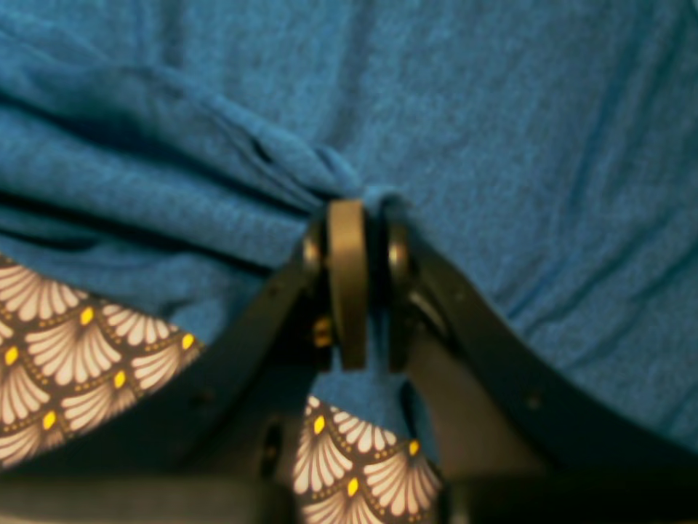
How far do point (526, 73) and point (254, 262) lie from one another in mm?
139

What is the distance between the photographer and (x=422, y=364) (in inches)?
3.43

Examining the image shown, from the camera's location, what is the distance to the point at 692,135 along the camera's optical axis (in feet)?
0.534

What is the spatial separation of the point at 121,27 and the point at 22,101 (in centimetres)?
4.8

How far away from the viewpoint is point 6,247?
15.1 cm

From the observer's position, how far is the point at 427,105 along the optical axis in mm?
165

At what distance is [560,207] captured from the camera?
16.2 cm

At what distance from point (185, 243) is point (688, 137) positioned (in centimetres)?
21.1

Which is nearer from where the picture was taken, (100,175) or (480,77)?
(100,175)

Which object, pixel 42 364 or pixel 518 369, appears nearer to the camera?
pixel 518 369

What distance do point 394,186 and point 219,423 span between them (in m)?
0.125

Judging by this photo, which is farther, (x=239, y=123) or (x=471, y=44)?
(x=471, y=44)

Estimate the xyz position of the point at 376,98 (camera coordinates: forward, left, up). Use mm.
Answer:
(164, -12, 68)

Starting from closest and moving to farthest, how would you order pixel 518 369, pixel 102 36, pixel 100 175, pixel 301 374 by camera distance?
pixel 518 369, pixel 301 374, pixel 100 175, pixel 102 36

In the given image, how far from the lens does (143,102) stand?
14.2 centimetres

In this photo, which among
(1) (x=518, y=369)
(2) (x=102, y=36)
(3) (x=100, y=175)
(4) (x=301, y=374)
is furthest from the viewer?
(2) (x=102, y=36)

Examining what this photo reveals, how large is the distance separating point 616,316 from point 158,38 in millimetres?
215

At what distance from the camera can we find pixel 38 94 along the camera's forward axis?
145mm

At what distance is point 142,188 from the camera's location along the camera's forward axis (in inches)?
5.52

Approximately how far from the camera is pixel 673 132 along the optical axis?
162mm

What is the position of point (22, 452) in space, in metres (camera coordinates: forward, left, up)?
(0.151, 0.119, -0.070)

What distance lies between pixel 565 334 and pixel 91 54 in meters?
0.212

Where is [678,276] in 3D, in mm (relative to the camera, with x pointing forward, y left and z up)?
(158, -138, -6)
